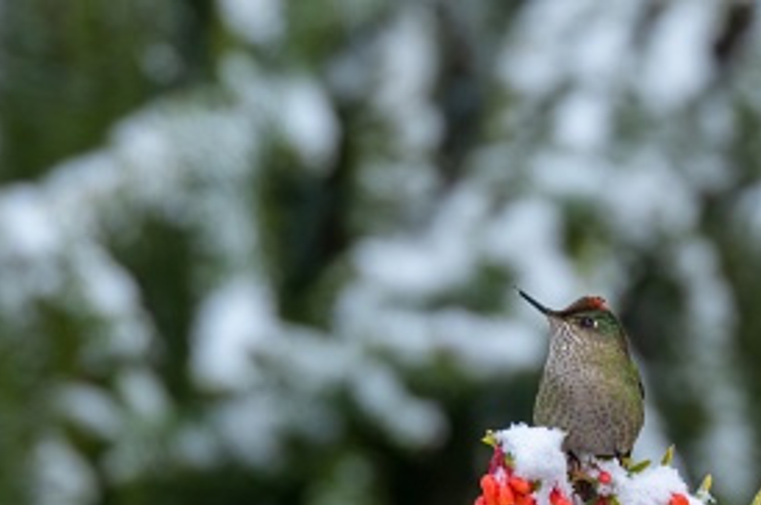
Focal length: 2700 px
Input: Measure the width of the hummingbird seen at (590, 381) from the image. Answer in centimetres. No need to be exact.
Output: 4cm
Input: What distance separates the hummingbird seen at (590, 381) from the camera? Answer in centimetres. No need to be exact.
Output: 103cm
